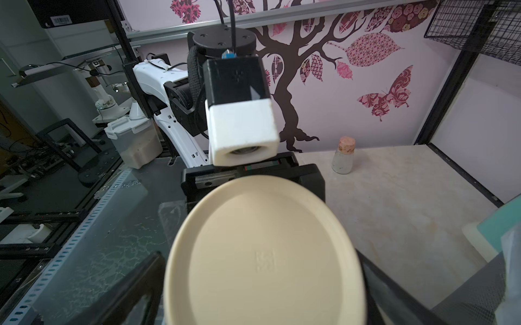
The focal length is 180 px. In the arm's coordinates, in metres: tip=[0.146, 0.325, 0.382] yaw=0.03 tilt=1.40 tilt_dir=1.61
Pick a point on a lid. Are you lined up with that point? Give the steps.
Lid: pixel (263, 264)
Going straight down, the gripper lands at: (255, 260)
Error right in the picture ~ 0.005 m
Error up in the picture ~ -0.008 m
Picture right, in the arm's axes = (cos(yaw), sin(yaw)) = (cos(0.03), sin(0.03)) = (1.000, 0.030)
Picture up, in the arm's axes = (-sin(yaw), cos(yaw)) = (-0.030, 1.000)
Move = error right * picture right + error up * picture up = 0.005 * (1.000, 0.030) + (-0.008) * (-0.030, 1.000) = (0.005, -0.008) m
Goal = tip + move = (0.146, 0.325) + (0.005, -0.008) = (0.151, 0.317) m
Distance to move = sqrt(0.005**2 + (-0.008)**2) = 0.009 m
Lined up (within 0.02 m)? 0.009 < 0.02, so yes
